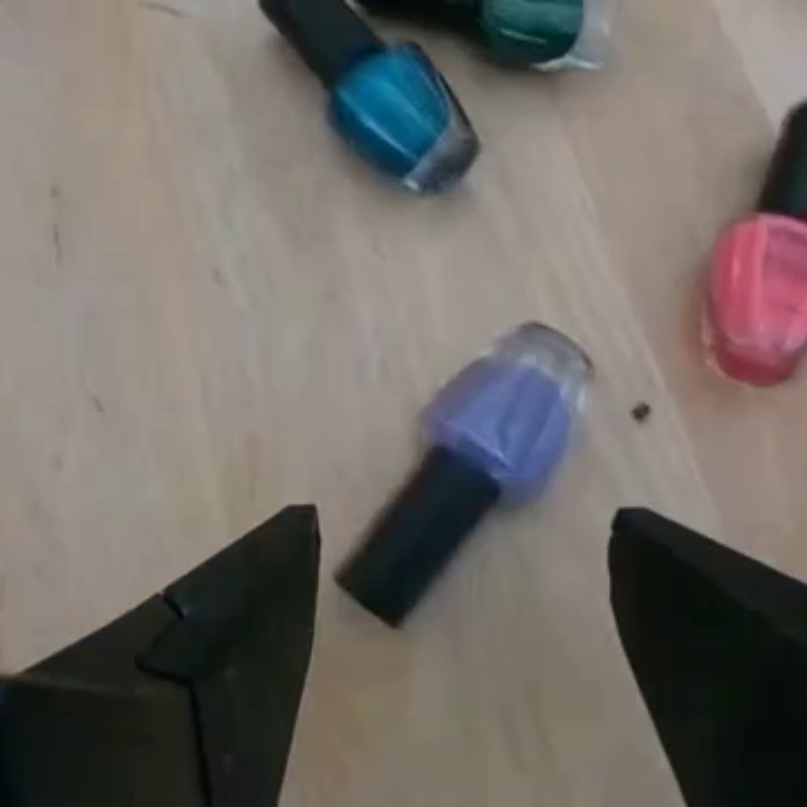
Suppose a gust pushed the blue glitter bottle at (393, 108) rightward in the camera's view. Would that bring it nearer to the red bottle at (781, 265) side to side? yes
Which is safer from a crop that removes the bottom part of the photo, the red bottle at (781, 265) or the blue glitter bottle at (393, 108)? the blue glitter bottle
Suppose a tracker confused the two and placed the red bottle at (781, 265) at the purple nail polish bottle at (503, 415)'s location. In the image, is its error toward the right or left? left
